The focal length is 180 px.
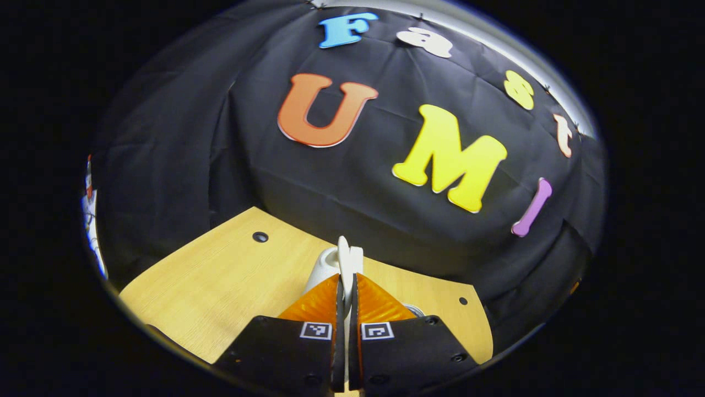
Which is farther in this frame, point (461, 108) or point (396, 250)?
point (396, 250)

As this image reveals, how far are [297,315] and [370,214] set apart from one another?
478mm

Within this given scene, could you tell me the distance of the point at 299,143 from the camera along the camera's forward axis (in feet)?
1.689

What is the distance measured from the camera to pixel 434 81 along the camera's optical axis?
38.9 centimetres

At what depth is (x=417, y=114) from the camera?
17.13 inches

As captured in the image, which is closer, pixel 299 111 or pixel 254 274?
pixel 254 274

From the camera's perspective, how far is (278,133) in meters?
0.515

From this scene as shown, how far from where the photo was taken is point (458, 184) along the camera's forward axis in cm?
46.6

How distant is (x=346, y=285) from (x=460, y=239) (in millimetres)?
565

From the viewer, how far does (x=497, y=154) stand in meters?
0.409

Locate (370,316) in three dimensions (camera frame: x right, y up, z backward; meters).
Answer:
(0.010, -0.072, -0.075)

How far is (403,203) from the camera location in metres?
0.514

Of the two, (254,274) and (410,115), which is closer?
(254,274)

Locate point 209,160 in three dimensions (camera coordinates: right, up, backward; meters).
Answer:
(-0.532, 0.172, -0.478)

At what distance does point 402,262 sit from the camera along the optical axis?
605 millimetres

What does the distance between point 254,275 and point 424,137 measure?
2.050 ft

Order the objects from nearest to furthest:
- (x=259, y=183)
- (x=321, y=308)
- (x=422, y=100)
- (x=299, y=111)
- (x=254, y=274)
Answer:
(x=321, y=308) → (x=254, y=274) → (x=422, y=100) → (x=299, y=111) → (x=259, y=183)

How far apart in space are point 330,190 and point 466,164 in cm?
44.0

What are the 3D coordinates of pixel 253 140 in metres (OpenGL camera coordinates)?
(-0.348, 0.239, -0.514)

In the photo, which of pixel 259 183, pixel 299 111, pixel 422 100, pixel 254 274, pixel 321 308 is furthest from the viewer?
pixel 259 183

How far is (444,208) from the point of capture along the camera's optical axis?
0.496 m

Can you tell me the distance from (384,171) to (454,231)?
335mm

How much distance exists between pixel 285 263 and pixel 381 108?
0.577 metres
